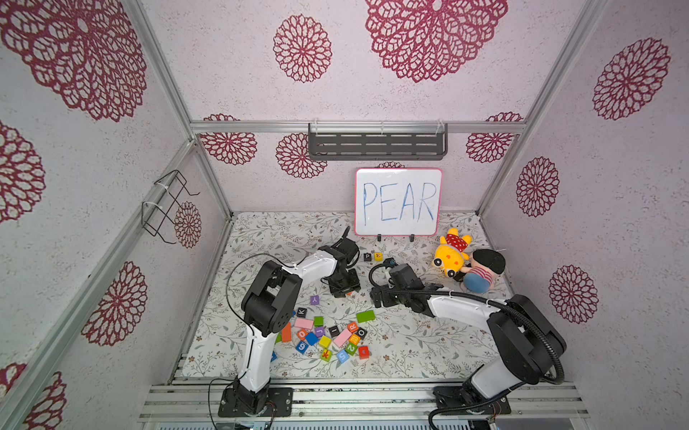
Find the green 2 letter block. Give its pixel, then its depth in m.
(351, 348), 0.839 m
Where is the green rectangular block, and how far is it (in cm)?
(366, 316), 92.2 cm
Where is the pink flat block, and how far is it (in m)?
(306, 323), 0.894 m
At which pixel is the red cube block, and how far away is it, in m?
(364, 352), 0.821 m
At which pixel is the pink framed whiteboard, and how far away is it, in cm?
(389, 201), 108.6 cm
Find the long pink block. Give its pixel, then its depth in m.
(343, 336), 0.870 m
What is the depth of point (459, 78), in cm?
84.3
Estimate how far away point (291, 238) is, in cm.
114.4
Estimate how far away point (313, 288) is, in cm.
99.5
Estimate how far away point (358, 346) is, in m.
0.85
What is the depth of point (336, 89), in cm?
86.4
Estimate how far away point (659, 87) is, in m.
0.57
